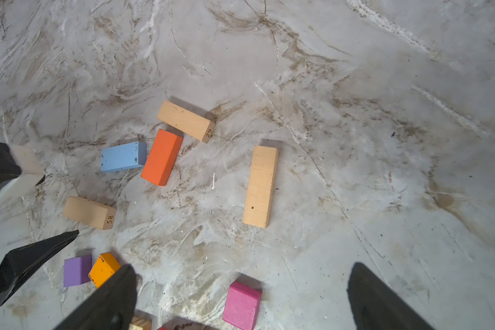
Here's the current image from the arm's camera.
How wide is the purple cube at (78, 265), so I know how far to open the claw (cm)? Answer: 3.2
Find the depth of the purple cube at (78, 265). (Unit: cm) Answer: 29.0
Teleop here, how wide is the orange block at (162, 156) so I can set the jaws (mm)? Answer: 33
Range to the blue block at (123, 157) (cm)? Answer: 30.4
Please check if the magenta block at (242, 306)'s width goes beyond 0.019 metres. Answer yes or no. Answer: Yes
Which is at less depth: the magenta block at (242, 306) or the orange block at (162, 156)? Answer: magenta block
